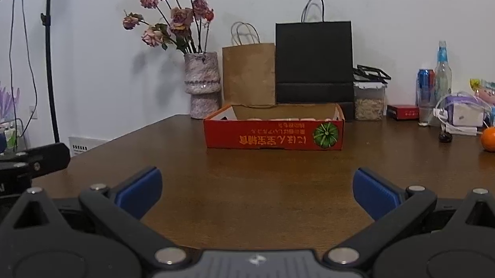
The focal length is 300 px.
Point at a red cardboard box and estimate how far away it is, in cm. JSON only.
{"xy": [285, 125], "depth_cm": 66.1}
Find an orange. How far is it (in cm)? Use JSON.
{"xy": [494, 138], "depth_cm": 50.6}
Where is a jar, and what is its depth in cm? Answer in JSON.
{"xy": [368, 93], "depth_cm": 91.5}
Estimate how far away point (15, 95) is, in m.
1.54
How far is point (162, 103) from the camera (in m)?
1.23
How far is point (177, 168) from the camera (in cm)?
57.4
